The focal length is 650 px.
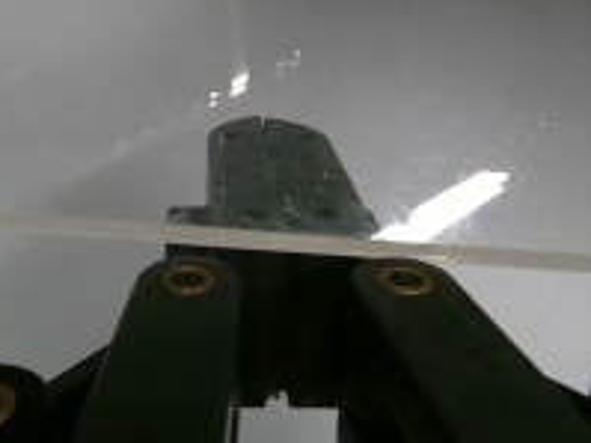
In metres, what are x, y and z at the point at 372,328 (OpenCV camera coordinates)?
(0.008, 0.011, 0.072)

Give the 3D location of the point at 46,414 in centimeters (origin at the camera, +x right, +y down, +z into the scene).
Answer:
(-2.4, 1.8, 6.0)

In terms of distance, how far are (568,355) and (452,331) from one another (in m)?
0.08

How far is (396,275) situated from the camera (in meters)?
0.08

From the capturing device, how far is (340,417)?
3.35 inches

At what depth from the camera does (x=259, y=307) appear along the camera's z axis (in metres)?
0.08

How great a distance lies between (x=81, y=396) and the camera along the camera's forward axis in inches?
2.65

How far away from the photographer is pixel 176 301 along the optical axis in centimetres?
7.2

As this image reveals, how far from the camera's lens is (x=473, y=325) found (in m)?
0.07

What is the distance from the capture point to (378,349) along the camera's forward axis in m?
0.07

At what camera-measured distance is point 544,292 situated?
0.15 meters

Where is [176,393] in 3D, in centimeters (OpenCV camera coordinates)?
(-1.1, 1.6, 5.9)

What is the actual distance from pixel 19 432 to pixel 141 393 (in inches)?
0.44

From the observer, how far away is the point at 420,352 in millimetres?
66

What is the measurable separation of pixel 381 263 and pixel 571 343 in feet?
0.26
